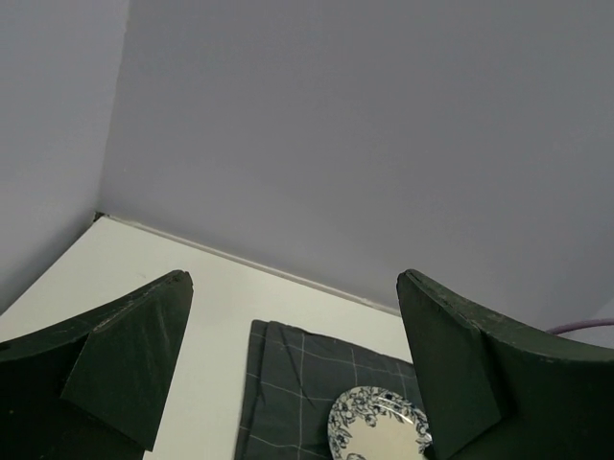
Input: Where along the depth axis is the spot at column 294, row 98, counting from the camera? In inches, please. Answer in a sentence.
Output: It's 25.9 inches away.
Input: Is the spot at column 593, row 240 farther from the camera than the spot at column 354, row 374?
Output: yep
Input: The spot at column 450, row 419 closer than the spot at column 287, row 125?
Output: yep
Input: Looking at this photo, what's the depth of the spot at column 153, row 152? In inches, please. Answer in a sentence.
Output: It's roughly 27.7 inches from the lens.
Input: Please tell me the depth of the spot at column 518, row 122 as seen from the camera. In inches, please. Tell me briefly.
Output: Maybe 27.0 inches.
